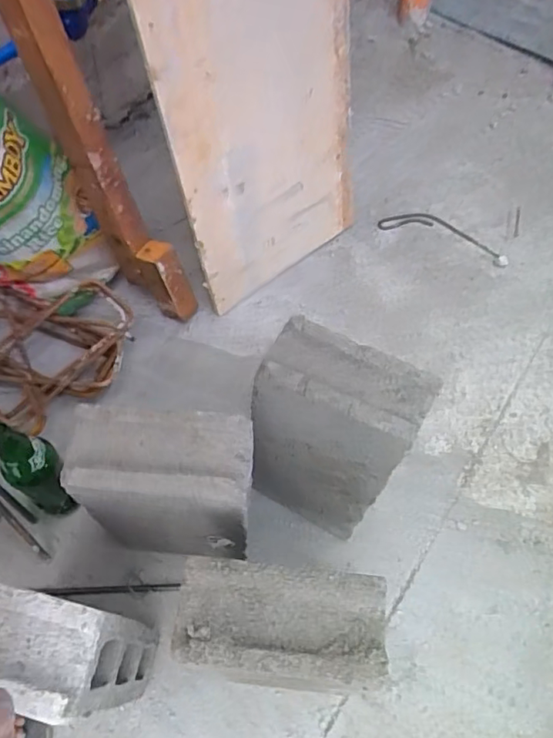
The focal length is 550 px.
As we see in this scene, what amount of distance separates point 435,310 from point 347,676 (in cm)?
85.4

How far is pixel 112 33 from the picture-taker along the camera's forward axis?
4.145 ft

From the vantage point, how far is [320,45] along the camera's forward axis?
0.981 m

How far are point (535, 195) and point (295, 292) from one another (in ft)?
2.133

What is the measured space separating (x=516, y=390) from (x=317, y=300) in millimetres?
432

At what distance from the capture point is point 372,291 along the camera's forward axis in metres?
1.202

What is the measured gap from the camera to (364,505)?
2.589 feet

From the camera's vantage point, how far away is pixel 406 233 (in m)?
1.293

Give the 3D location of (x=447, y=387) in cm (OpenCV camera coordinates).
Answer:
(33.3, 3.9, 109.7)

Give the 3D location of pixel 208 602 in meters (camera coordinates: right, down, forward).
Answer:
(-0.066, 0.224, 0.514)

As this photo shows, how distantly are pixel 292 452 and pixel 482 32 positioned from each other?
148.2 centimetres

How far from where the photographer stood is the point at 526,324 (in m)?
1.182

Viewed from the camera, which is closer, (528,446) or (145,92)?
(528,446)

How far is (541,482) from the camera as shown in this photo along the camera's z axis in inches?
39.78

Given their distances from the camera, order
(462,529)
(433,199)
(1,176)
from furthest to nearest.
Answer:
1. (433,199)
2. (462,529)
3. (1,176)

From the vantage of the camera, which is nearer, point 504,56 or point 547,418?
point 547,418

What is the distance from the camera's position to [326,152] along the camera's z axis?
3.673 ft

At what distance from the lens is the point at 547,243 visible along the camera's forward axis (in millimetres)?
1302

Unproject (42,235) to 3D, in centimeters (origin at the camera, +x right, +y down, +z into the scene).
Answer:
(-41.4, -23.5, 96.8)

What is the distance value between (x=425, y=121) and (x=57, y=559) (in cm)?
135.1

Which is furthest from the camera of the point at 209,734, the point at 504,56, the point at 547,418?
the point at 504,56

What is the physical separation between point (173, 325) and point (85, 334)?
0.177 metres

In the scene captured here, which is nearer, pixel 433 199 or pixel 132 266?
pixel 132 266
